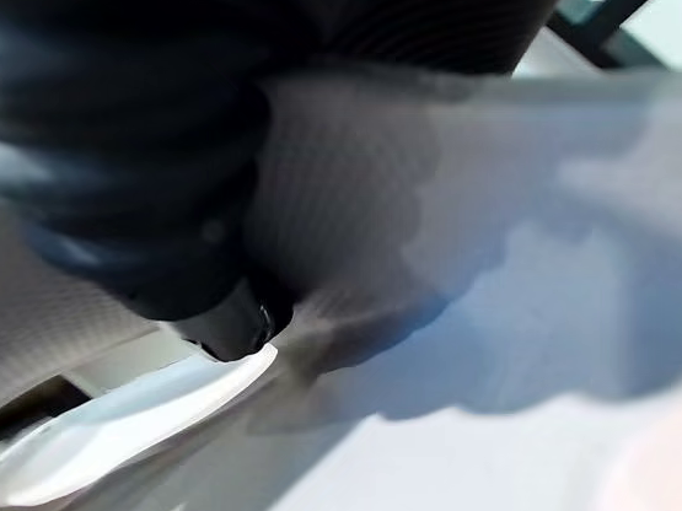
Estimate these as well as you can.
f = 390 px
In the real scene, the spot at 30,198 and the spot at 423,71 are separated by 6.5 cm, point to point.
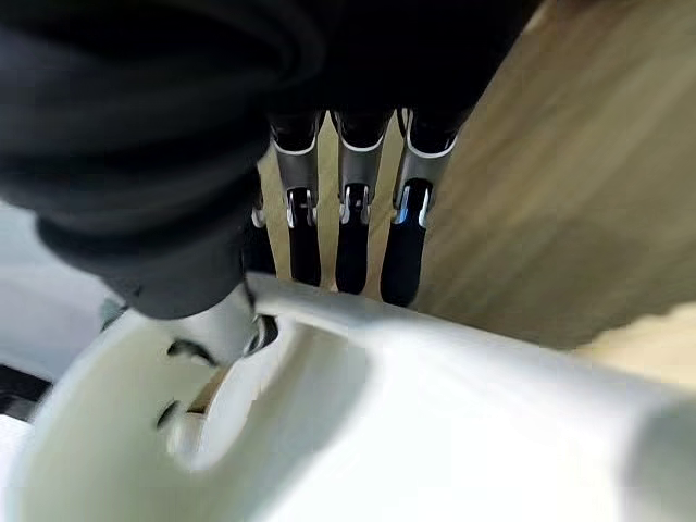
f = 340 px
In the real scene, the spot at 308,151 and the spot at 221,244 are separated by 6.9 cm, point to point.
